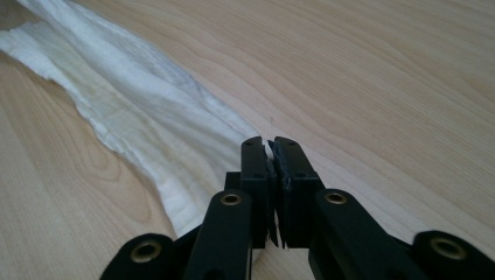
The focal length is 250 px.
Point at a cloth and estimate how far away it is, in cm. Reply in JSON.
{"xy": [134, 110], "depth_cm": 18.3}
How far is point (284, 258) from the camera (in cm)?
13.1
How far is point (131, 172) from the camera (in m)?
0.16
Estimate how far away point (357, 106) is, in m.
0.18
